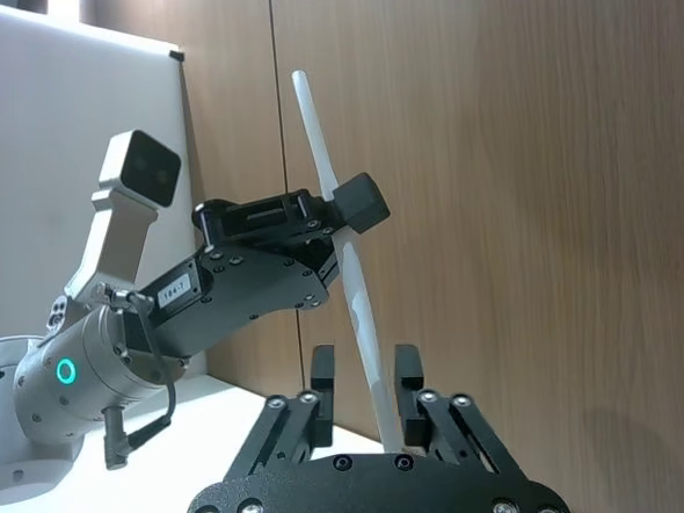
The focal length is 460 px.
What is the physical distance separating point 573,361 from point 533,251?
8.8 centimetres

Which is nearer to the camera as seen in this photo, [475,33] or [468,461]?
[468,461]

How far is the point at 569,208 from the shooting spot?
332mm

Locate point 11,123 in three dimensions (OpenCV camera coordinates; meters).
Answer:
(-0.479, -0.192, 0.647)

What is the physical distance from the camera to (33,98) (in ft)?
2.19

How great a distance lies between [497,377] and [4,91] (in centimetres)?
74.9

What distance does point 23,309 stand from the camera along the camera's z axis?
655 millimetres

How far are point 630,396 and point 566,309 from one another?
0.07 m

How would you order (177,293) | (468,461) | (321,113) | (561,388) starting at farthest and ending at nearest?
1. (321,113)
2. (561,388)
3. (177,293)
4. (468,461)

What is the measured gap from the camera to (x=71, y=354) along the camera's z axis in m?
0.23

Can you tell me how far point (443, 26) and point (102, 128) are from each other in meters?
0.58

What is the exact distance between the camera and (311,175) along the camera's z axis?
1.881ft

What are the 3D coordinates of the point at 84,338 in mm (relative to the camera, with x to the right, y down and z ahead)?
(-131, 41, 226)

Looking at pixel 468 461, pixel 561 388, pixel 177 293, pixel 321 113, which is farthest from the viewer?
pixel 321 113

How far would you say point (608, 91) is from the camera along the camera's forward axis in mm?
305

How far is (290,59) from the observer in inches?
22.65

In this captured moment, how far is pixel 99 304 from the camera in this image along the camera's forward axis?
0.27 m

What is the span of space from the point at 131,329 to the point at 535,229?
0.953 feet

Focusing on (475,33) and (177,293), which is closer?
(177,293)

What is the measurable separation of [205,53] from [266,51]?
0.601 feet

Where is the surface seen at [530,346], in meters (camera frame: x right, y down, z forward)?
(0.152, 0.073, 0.369)

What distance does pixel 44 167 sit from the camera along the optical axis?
67.5 cm

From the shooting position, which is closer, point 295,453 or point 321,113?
point 295,453
